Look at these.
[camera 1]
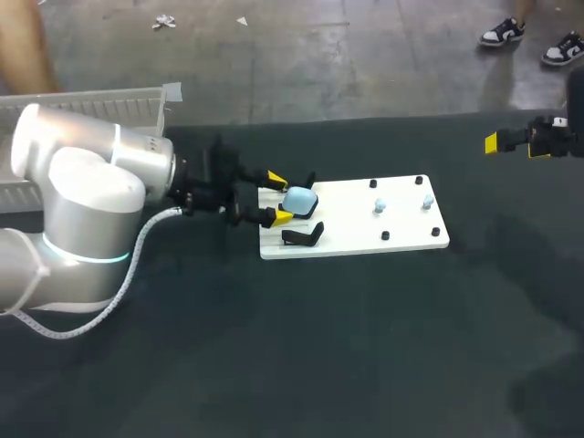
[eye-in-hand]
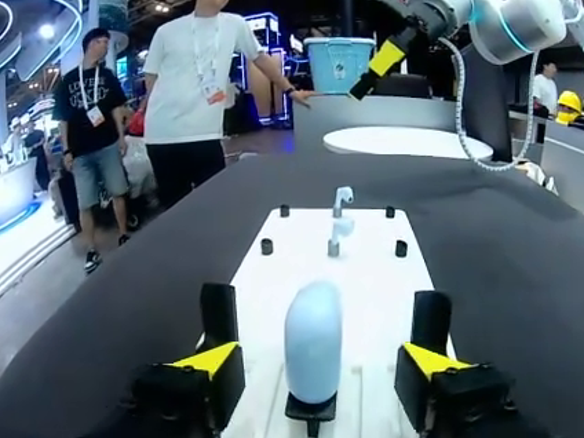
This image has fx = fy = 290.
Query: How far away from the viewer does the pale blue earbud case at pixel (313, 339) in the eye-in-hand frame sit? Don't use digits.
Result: ten centimetres
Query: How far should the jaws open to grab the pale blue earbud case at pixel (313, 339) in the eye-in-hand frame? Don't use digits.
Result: two centimetres
